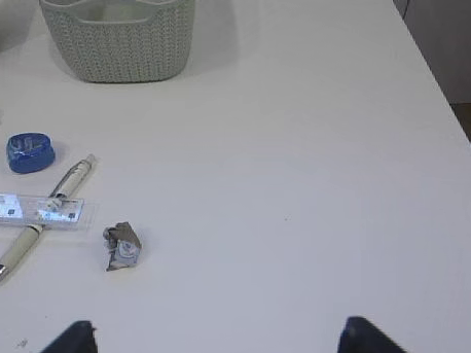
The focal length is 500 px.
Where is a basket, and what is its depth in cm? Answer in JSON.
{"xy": [109, 40], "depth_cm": 49.3}
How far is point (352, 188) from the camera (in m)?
0.448
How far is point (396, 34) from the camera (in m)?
0.602
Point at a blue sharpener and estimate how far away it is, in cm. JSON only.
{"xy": [29, 149], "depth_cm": 45.2}
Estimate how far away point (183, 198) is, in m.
0.441
